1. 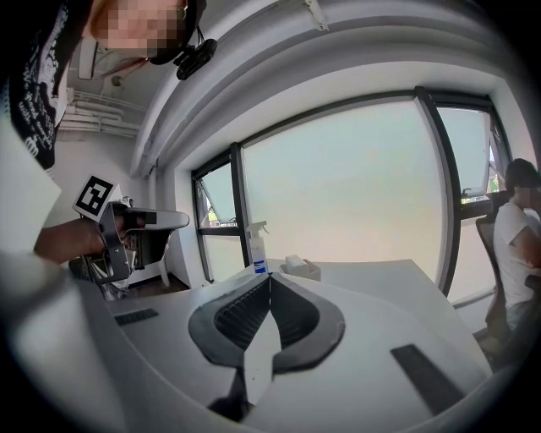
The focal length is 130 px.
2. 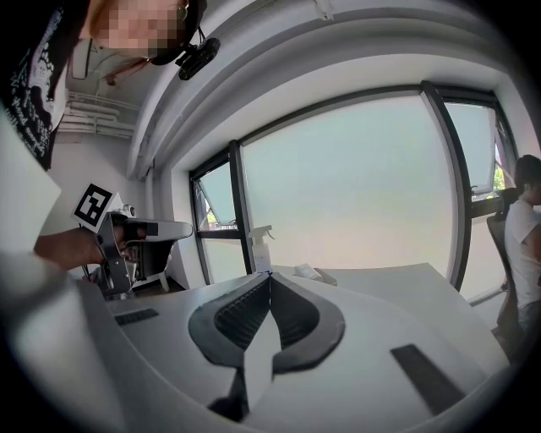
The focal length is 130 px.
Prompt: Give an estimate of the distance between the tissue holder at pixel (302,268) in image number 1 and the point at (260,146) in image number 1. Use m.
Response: ~1.10 m

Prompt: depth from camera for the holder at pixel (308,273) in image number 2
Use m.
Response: Approximately 0.36 m.

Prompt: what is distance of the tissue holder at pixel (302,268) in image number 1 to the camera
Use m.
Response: It's about 0.41 m away.

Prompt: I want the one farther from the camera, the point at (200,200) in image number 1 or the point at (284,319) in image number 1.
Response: The point at (200,200) in image number 1, it's more distant.

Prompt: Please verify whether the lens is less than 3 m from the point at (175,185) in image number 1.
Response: Yep.

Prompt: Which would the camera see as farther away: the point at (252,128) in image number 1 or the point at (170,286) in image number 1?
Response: The point at (170,286) in image number 1 sits farther back.

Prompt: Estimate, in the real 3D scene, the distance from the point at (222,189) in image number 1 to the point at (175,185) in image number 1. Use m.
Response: About 0.67 m, straight-line.

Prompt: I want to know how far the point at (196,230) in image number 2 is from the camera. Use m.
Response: Looks like 1.60 m.

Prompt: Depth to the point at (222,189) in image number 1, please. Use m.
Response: Approximately 1.51 m.

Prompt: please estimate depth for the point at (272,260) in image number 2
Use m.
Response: Somewhere near 1.11 m.

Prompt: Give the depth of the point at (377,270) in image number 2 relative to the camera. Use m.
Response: The point at (377,270) in image number 2 sits about 0.41 m away.

